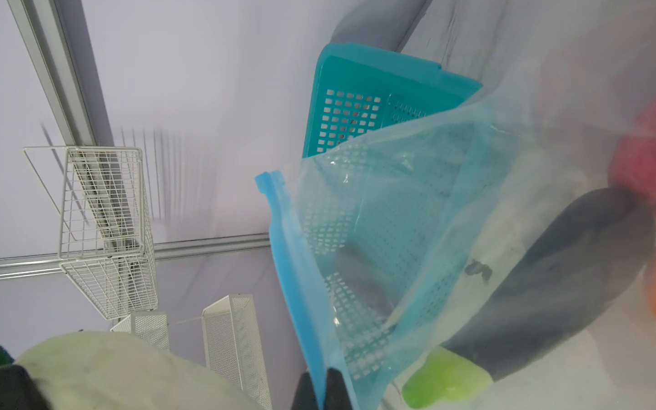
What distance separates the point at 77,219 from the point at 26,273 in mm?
196

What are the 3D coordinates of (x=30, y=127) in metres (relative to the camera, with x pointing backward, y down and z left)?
(-0.370, -0.091, 0.371)

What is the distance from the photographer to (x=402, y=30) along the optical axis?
0.417 m

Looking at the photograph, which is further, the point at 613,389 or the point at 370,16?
the point at 370,16

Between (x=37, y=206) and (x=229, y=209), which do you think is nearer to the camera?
(x=37, y=206)

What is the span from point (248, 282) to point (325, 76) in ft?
1.872

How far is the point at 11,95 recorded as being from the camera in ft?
1.088

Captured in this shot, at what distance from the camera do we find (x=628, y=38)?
219 mm

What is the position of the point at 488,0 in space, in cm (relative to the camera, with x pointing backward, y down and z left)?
(-30.3, -18.5, -15.5)

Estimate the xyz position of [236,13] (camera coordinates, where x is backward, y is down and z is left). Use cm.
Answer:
(-33.8, -19.8, 10.2)

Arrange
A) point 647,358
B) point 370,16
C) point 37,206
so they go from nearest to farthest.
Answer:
point 647,358 → point 370,16 → point 37,206

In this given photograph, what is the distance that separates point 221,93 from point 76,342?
36.1cm

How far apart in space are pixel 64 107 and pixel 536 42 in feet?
1.585

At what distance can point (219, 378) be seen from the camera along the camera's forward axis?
12.9 cm

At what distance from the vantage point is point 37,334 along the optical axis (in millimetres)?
575

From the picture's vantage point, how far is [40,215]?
0.514 metres

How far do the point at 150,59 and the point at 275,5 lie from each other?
0.515ft

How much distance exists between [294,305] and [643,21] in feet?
0.946

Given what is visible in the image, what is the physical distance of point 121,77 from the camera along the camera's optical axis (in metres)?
0.360

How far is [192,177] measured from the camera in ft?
1.822

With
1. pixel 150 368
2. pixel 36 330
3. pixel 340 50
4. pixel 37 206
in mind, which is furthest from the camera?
pixel 36 330

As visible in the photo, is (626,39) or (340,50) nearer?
(626,39)

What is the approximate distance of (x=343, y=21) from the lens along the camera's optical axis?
1.258ft
